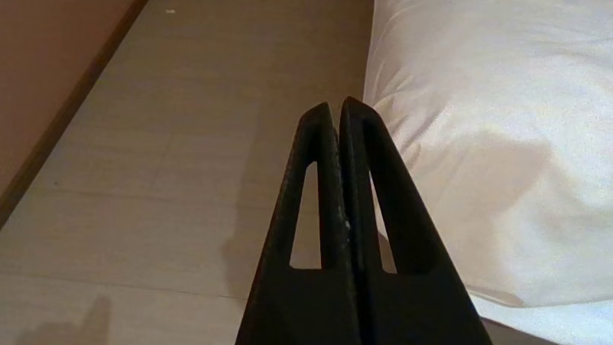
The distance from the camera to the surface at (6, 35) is 93.1 cm.
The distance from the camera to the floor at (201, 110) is 117.9 cm.
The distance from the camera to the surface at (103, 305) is 87.5 cm.
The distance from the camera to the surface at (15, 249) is 94.5 cm.
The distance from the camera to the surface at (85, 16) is 118.9 cm.
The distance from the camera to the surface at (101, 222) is 98.3 cm.
